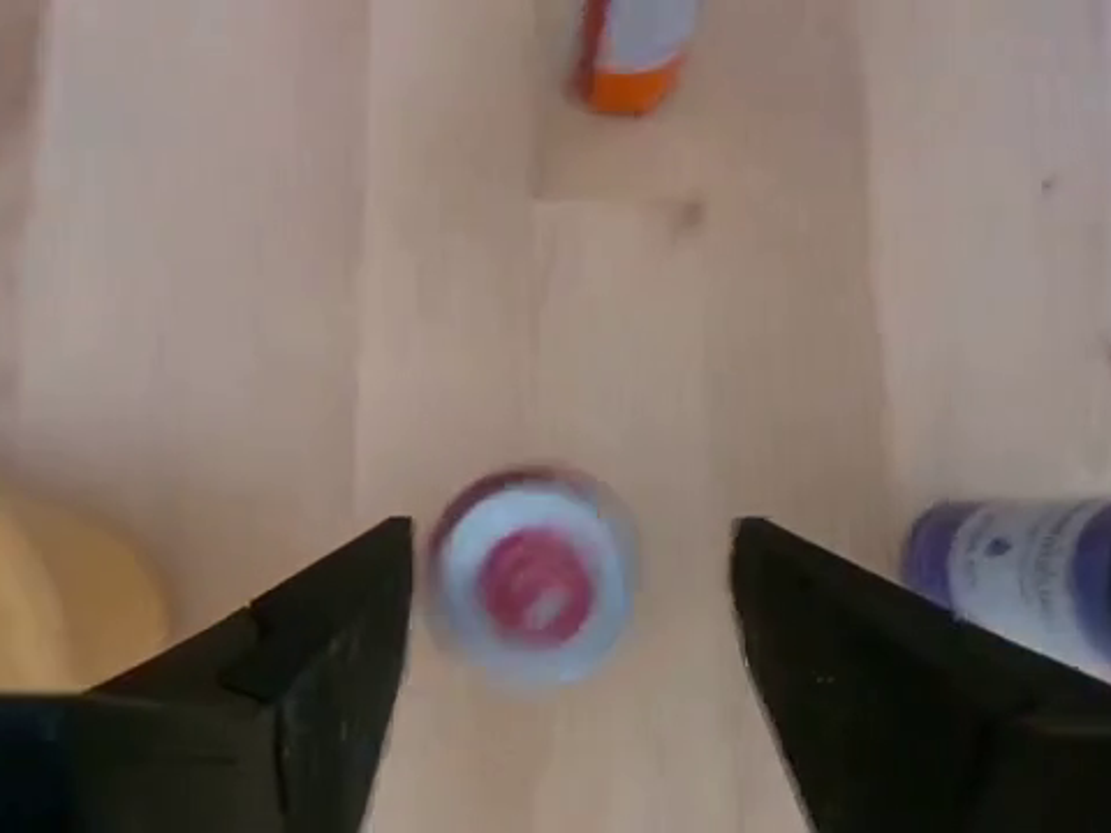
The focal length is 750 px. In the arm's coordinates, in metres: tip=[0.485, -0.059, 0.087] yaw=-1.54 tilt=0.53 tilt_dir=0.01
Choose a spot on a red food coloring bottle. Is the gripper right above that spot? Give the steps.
Red food coloring bottle: pixel (533, 577)
Where the gripper would land: (562, 555)
Offset right in the picture ≈ -0.005 m
Offset up in the picture ≈ -0.003 m
Picture right, in the arm's axes = (cos(yaw), sin(yaw)) = (cos(-1.54), sin(-1.54)) = (0.031, -1.000)
Picture up, in the arm's axes = (-sin(yaw), cos(yaw)) = (1.000, 0.031)
Move = offset right × picture right + offset up × picture up = -0.005 × (0.031, -1.000) + (-0.003) × (1.000, 0.031) = (-0.003, 0.005) m
Target = tip + move = (0.485, -0.059) + (-0.003, 0.005) = (0.482, -0.054) m
Length of the move = √((-0.003)² + 0.005²) = 0.006 m
Lined up (within 0.02 m)? 0.006 < 0.02, so yes
